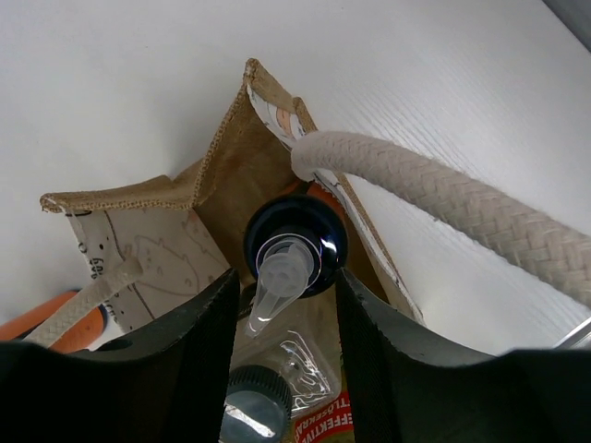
From the lens, the spot at pixel (550, 92) is about 28.5 centimeters away.
The spot at pixel (256, 207) lies at a distance from the spot at pixel (550, 92) of about 25.6 centimeters.
The camera sees the spot at pixel (472, 329) at a depth of 32.7 centimeters.
Between the spot at pixel (256, 68) and the spot at pixel (256, 207), the one lying at greater depth is the spot at pixel (256, 207).
